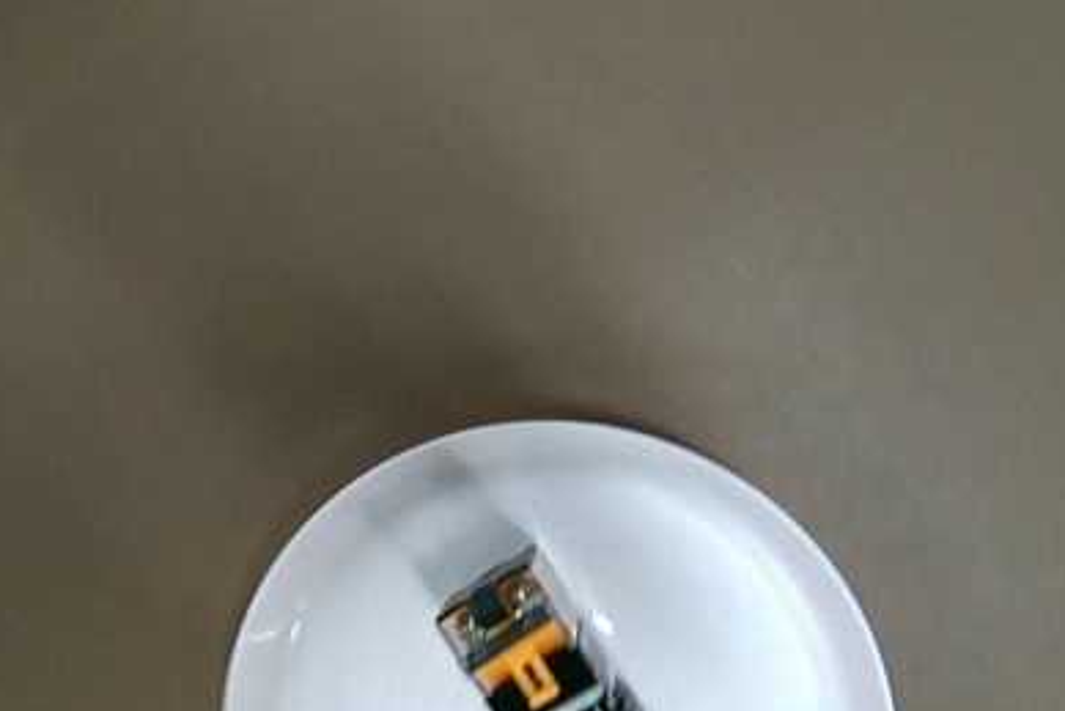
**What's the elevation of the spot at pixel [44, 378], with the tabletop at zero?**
Its height is 0.0 centimetres.

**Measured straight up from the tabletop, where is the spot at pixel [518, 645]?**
Its height is 3.3 centimetres.

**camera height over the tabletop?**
It's 29.7 centimetres up.

